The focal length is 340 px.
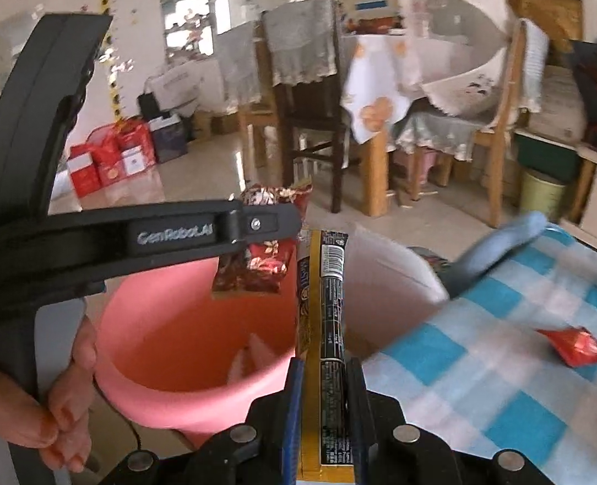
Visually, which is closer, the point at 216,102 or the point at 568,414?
the point at 568,414

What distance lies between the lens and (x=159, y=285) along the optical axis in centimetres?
33.4

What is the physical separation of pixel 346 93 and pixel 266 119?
65.1 cm

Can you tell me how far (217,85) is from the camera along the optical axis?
3021 mm

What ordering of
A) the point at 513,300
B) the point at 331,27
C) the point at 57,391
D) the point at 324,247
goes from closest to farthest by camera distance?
the point at 57,391 → the point at 324,247 → the point at 513,300 → the point at 331,27

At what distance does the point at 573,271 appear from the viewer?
0.33 m

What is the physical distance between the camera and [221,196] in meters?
1.91

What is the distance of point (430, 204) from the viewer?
152.6 cm

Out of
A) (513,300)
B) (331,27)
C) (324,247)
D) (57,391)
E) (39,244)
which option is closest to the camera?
(39,244)

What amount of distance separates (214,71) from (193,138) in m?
0.73

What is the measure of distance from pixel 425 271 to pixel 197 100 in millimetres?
3171

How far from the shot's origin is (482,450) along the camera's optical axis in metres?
0.17

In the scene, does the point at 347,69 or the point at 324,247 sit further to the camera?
the point at 347,69

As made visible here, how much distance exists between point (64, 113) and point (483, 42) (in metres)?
1.44

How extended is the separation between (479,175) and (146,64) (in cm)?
289.3

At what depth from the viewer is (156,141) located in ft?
8.91

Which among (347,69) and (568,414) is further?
(347,69)

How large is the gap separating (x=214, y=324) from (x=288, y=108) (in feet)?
4.38

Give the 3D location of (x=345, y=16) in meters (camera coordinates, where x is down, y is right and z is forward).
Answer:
(-1.689, 0.297, 2.091)

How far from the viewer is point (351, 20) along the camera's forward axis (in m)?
2.06

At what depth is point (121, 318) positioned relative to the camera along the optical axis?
283 mm

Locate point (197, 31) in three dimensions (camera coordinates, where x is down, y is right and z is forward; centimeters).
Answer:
(-252.4, -123.2, 334.8)

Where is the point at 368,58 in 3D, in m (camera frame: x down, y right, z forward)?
(-0.687, 0.240, 1.106)
